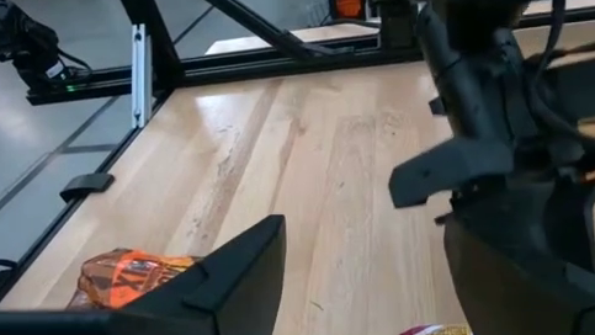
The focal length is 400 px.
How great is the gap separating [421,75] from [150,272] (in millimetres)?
396

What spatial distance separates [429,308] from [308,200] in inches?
6.03

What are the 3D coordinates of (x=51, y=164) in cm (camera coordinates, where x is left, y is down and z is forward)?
(135.8, -1.9, 229.2)

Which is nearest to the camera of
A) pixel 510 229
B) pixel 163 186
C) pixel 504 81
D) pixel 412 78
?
pixel 510 229

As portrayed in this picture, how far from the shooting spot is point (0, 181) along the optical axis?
7.399 ft

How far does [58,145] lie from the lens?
8.056ft

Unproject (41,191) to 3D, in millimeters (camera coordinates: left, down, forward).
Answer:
(1278, 119, 2078)

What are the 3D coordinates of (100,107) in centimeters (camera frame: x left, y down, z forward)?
(131.2, -40.1, 274.5)

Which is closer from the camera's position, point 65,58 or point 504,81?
point 504,81

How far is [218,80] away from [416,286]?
46.3cm

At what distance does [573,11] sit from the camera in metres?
0.527

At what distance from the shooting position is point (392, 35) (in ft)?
1.771

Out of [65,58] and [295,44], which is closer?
[295,44]

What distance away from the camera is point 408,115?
1.488 feet

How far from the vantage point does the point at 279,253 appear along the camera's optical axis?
0.313 ft

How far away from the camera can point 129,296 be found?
1.020ft

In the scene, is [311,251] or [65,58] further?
[65,58]

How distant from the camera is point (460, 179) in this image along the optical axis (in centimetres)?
16.9

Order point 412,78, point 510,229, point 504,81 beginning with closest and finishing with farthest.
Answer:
point 510,229
point 504,81
point 412,78

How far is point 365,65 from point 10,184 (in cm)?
232.8

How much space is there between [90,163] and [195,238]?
6.835ft

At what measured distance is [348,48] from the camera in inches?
22.95

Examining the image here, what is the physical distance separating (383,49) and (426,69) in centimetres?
6.9
